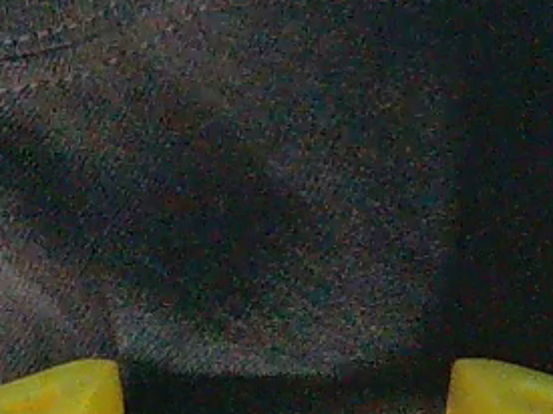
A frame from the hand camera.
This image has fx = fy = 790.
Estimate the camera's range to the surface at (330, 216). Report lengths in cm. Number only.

9.5

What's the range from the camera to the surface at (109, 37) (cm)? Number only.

9.1

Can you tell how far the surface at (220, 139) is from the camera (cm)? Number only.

9.5

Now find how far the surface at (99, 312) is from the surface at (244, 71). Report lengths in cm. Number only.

3.7

